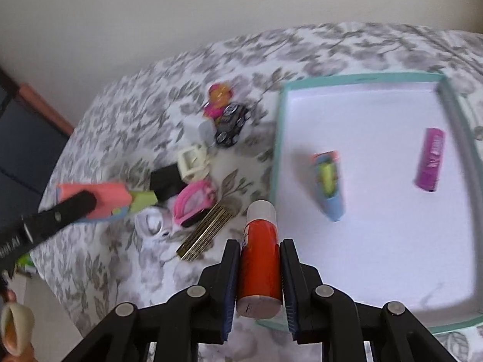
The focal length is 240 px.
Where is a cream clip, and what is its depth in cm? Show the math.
Pixel: (193, 161)
Edges: (177, 167), (208, 160)
Size in pixels = √((208 − 177)² + (167 − 160)²) = 32 px
Actual size ≈ 4.3 cm
Depth = focal length × actual size ÷ size in pixels = 240 × 4.3 ÷ 32 = 32.2 cm
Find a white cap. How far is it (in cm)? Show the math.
Pixel: (261, 212)
Edges: (247, 210), (276, 216)
Size in pixels = √((276 − 247)² + (216 − 210)²) = 30 px
Actual size ≈ 1.8 cm
Depth = focal length × actual size ÷ size in pixels = 240 × 1.8 ÷ 30 = 14.4 cm
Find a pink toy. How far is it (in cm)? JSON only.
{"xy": [195, 200], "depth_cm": 31.0}
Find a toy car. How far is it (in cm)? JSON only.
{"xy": [231, 124], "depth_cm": 31.8}
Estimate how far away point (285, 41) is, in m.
0.405
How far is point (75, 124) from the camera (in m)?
1.244
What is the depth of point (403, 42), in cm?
30.1
